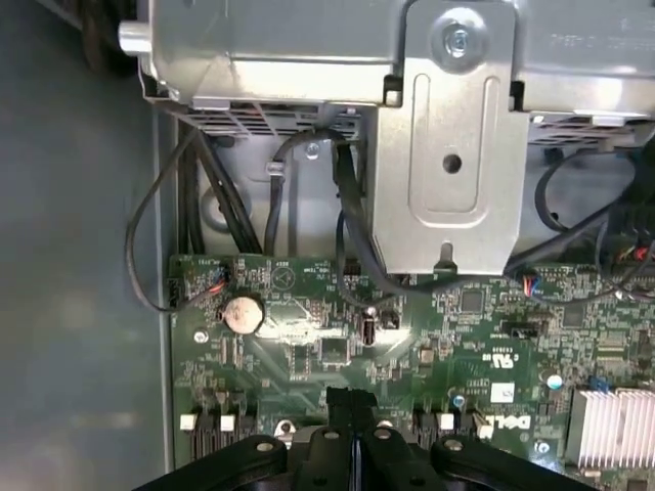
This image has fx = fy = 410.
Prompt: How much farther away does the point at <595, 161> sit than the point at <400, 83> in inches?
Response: 4.0

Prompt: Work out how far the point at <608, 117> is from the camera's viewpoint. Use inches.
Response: 5.3

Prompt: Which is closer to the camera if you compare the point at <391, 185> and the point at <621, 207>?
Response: point at <391, 185>

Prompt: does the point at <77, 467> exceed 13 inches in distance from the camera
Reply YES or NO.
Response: NO

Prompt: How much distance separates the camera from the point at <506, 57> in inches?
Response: 4.8

